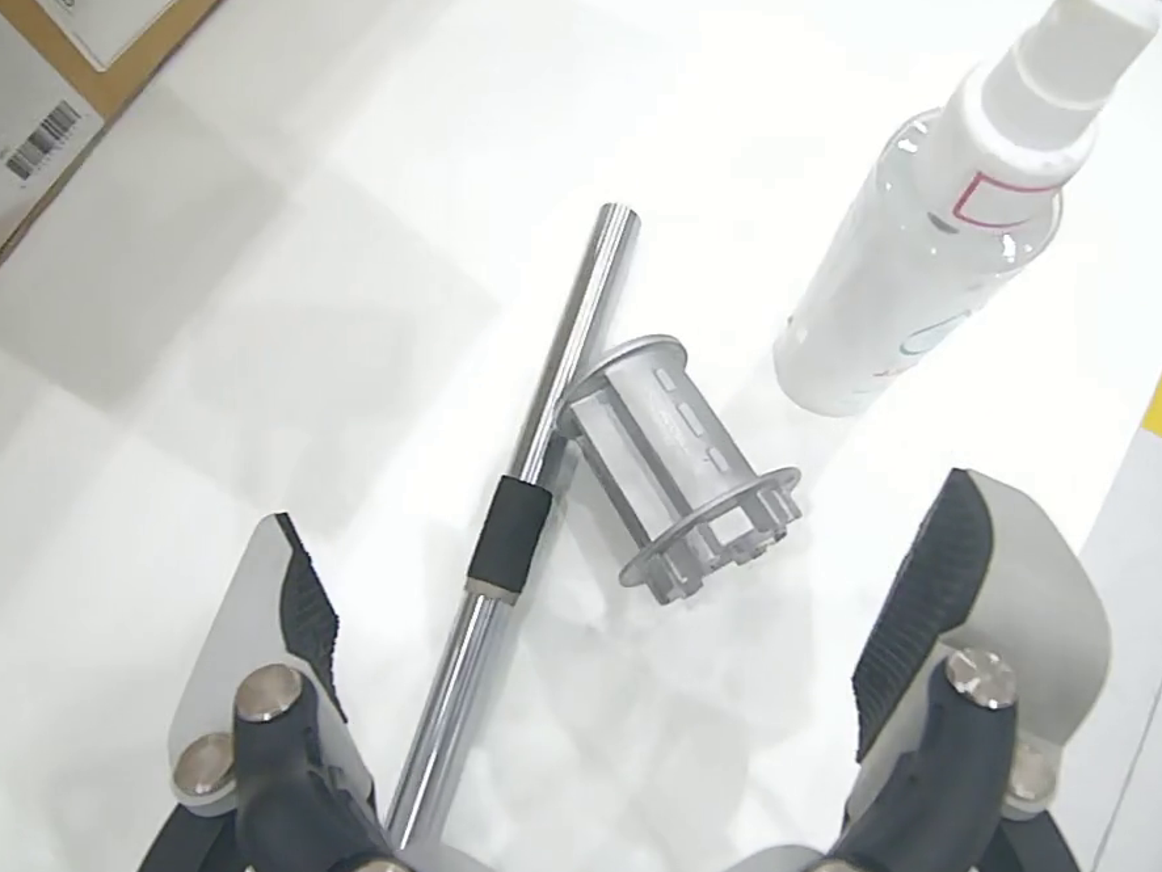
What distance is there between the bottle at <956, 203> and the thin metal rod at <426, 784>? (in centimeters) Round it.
21 centimeters

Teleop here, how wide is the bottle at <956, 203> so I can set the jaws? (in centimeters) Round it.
4 centimeters

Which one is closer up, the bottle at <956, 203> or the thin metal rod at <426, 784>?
the bottle

